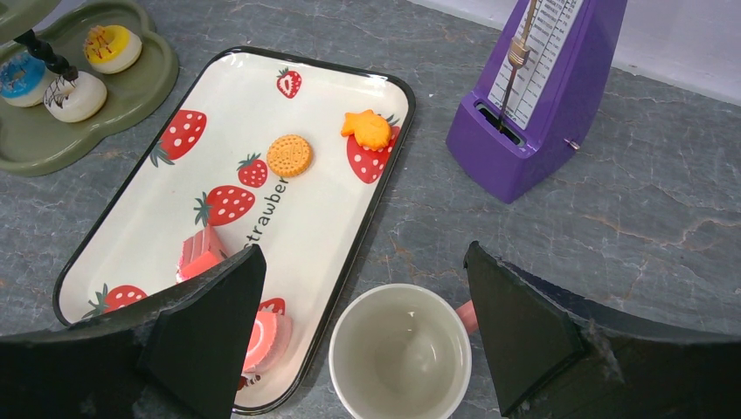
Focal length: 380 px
Sharing only one half of the picture, left or right, which half would mostly show the purple metronome?
right
Suppose a fan blew on the purple metronome from the side that faces away from the centre of the picture. Which way would it get pushed, right or left?
left
Under the convention that brightness falls off with distance from the lens in a depth image, which object shows up more brightly, the round cookie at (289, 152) or the purple metronome?
the purple metronome
After a quarter turn clockwise of the image, which of the purple metronome or the round cookie lies closer to the left edge?
the round cookie
